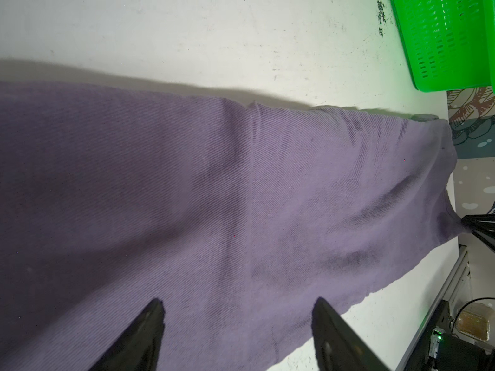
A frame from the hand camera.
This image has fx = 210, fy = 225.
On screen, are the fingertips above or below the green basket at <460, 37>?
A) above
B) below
B
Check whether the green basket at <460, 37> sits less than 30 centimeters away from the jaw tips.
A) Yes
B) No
B
